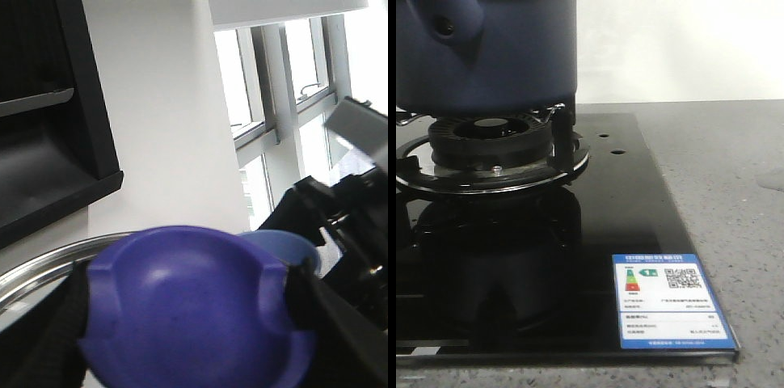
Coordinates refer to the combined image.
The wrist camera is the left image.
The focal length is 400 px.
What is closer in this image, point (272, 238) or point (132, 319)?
point (132, 319)

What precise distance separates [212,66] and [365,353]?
686 millimetres

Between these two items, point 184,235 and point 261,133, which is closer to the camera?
point 184,235

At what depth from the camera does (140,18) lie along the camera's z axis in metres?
0.569

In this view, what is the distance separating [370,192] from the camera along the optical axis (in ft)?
0.917

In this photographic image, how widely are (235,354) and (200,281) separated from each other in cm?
2.2

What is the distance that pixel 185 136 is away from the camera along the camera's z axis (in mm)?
665

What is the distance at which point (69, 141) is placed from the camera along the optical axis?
0.451 metres

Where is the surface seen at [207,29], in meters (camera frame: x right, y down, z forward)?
(0.024, -0.292, 0.699)

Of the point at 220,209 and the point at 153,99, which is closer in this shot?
the point at 153,99

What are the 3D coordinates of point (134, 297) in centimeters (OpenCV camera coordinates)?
(-1.6, 2.8, 11.0)

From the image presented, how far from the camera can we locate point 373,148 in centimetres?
22.9

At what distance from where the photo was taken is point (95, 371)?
8.9 centimetres

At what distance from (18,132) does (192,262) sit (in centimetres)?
37.0

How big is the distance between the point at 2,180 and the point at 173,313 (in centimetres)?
33.2

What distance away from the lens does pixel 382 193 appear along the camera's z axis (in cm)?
27.6

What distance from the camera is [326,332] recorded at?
9.6 centimetres
